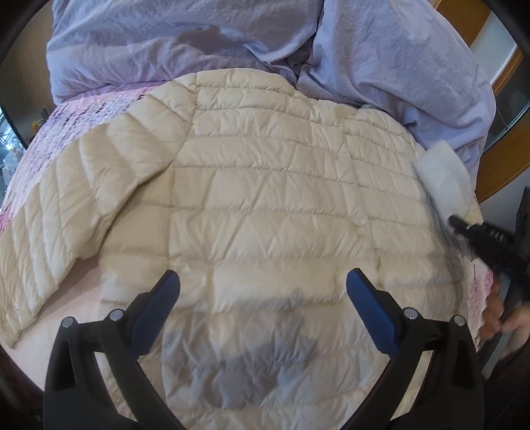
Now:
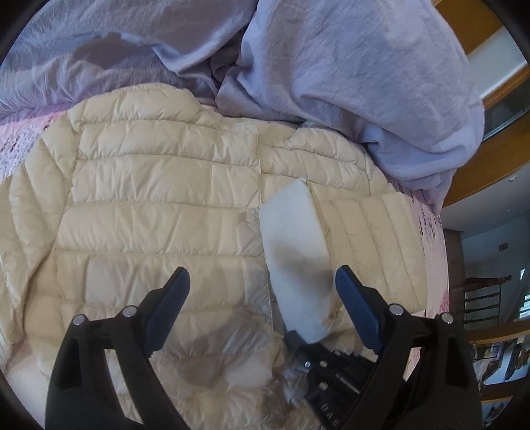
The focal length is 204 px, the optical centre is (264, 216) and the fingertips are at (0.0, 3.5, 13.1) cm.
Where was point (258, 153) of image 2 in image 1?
[339, 119]
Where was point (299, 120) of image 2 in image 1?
[358, 104]
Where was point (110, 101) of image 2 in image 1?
[221, 73]
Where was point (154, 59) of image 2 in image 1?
[247, 52]
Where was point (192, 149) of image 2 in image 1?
[295, 110]
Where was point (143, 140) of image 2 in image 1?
[260, 99]
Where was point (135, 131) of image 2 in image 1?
[251, 94]
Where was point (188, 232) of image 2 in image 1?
[304, 159]
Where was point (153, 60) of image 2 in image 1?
[247, 53]
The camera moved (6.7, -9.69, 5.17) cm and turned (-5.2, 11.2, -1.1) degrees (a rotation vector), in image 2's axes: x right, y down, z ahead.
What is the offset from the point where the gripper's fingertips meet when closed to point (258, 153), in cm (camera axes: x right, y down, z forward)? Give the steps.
In image 1: (339, 119)
Lens distortion: too large to triangulate
Depth ~ 21.3 cm
Right of the camera ~ -0.7 cm
Down from the camera ~ -6.8 cm
Offset = (right, down, depth) - fingertips = (-0.7, -6.8, 21.3) - (0.0, 3.5, 13.1) = (-0.7, -10.3, 8.2) cm
Between the fingers? no
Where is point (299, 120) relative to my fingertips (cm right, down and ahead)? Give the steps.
In image 1: (358, 104)
Lens distortion: too large to triangulate
Depth ~ 25.8 cm
Right of the camera ~ 4.9 cm
Down from the camera ~ -13.3 cm
Offset = (right, down, depth) - fingertips = (4.9, -13.3, 25.8) - (0.0, 3.5, 13.1) = (4.9, -16.8, 12.7) cm
Between the fingers? no
